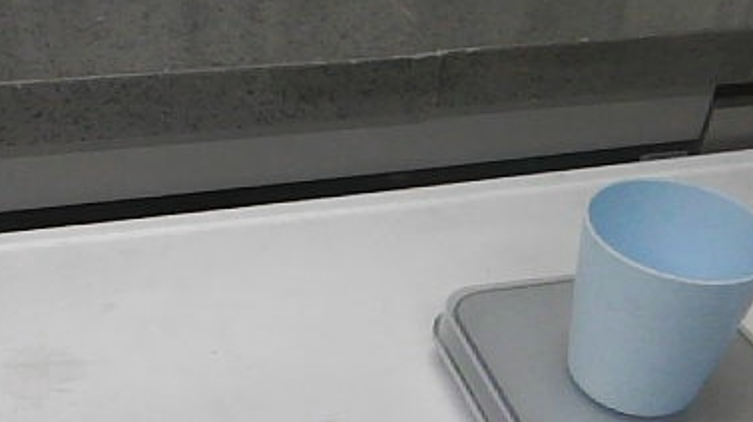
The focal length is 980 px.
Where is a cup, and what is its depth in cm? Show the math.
Pixel: (674, 325)
Endpoints: (597, 401), (704, 188)
Size in pixels = √((704 - 597)² + (401 - 188)²) = 238 px
Physical size ≈ 10.1 cm
Depth = focal length × physical size / size in pixels = 980 × 10.1 / 238 = 41.6 cm
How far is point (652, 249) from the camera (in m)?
0.429
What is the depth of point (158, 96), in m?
0.537
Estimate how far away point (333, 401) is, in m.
0.473
